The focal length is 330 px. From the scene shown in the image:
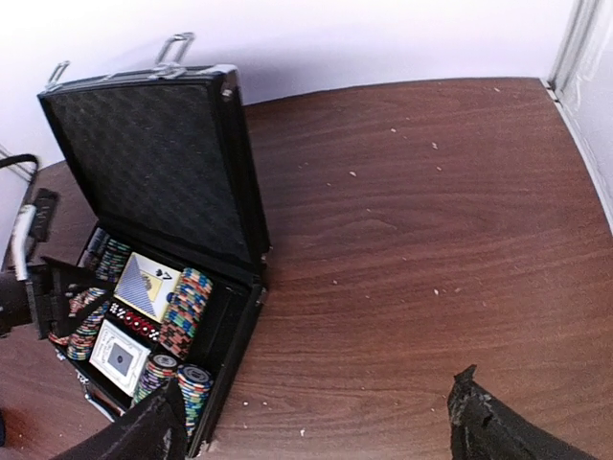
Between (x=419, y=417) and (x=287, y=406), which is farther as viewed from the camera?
(x=287, y=406)

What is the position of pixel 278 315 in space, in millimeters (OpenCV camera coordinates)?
(-35, 93, 337)

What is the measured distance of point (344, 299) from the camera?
0.330m

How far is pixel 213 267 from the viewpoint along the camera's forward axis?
1.100 feet

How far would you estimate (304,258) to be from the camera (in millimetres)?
359

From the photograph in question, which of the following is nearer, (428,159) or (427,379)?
(427,379)

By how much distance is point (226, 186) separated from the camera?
0.263m

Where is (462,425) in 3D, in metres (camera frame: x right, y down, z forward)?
(0.046, 0.060, 0.079)

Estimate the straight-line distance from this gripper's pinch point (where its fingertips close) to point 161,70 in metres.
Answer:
0.227

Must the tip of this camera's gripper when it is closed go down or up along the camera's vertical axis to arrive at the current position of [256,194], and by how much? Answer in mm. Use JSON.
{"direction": "up", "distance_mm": 83}

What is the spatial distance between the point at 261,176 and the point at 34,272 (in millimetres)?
295

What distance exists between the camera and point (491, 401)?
69mm

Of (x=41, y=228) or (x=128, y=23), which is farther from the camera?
(x=128, y=23)

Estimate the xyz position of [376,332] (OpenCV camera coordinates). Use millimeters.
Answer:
(65, 103, 308)

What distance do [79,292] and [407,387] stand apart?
353mm

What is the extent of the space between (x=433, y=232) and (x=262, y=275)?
188mm

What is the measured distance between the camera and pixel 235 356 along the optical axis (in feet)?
0.998

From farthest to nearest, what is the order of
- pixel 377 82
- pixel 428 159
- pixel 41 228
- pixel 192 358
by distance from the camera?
pixel 377 82
pixel 428 159
pixel 192 358
pixel 41 228

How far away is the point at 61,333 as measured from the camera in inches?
9.42

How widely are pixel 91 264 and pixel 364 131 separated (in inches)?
16.34

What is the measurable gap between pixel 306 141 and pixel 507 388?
15.02 inches

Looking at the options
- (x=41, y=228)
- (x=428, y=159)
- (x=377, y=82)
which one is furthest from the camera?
(x=377, y=82)

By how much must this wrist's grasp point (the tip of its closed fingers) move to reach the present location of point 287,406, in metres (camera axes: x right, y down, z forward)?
(-0.025, 0.125, 0.201)

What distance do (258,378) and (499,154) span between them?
1.275 feet

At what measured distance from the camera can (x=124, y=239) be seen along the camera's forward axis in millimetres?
382

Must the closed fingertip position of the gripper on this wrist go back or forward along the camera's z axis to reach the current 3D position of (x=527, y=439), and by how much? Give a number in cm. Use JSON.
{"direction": "back", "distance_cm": 4.1}

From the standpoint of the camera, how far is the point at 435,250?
32.9cm
